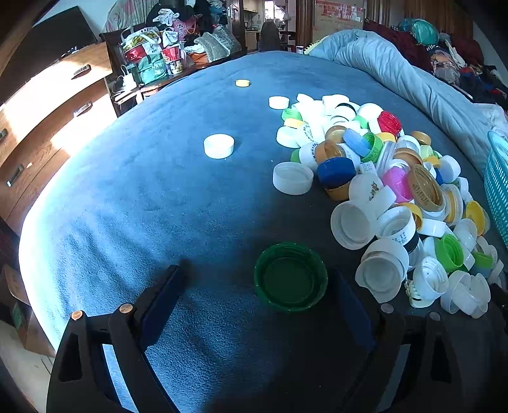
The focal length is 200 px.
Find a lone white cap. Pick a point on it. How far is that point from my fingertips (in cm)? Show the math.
Where the fingertips would meet: pixel (254, 266), depth ~ 13.1 cm
Lone white cap: pixel (218, 145), depth ~ 18.2 cm
Ahead = object depth - fingertip depth = 18.2 - 13.1 = 5.1 cm
Right of the fingertips ~ -3.5 cm
Down from the fingertips ~ -10.3 cm
Total distance = sqrt(ahead**2 + right**2 + down**2) = sqrt(5.1**2 + (-3.5)**2 + (-10.3)**2) = 12.0 cm
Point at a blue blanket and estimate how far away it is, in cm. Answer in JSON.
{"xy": [143, 206], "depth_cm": 14.5}
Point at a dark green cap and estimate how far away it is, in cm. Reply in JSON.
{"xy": [290, 277], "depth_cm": 10.4}
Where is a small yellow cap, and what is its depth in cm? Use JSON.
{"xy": [242, 83], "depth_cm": 34.8}
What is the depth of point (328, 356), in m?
0.077
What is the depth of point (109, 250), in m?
0.118
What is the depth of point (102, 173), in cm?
18.0
